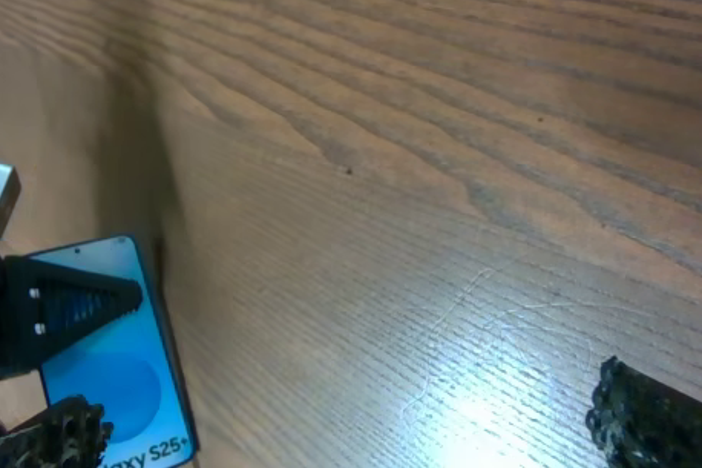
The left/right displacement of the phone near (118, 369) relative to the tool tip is 13.2 cm to the left.
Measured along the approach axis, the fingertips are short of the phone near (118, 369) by 17.8 cm.
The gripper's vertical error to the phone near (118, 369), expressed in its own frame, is 13.2 cm down.
